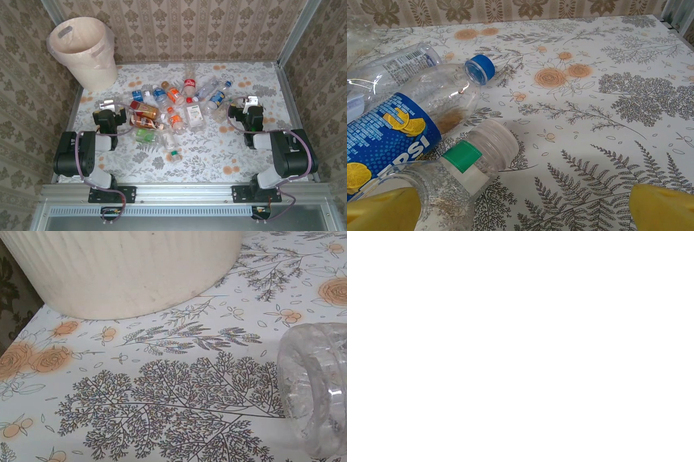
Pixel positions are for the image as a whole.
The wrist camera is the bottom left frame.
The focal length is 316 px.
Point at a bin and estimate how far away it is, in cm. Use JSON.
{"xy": [119, 253], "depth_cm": 22.3}
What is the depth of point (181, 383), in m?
0.213
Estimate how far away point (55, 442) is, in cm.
20.0
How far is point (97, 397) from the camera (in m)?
0.219
